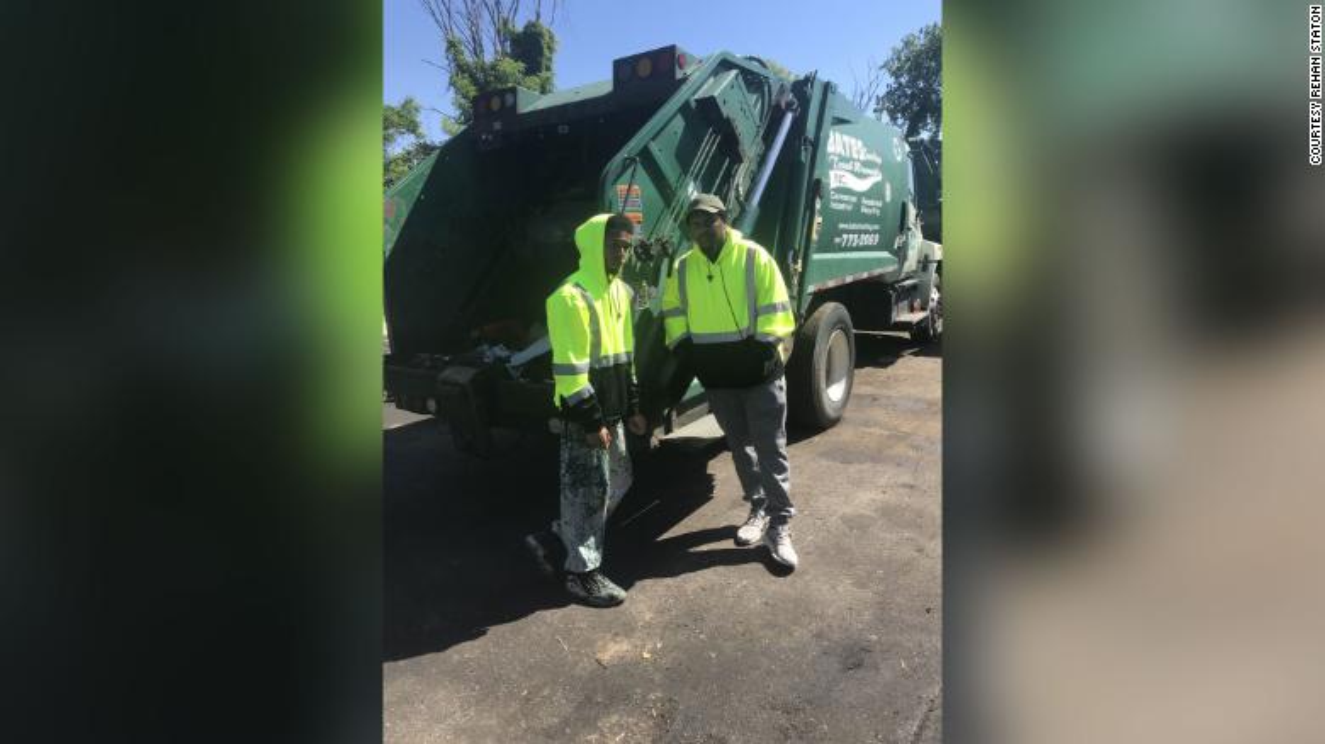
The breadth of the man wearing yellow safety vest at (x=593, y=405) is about 0.43 meters.
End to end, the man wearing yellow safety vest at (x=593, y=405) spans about 1.95 meters.
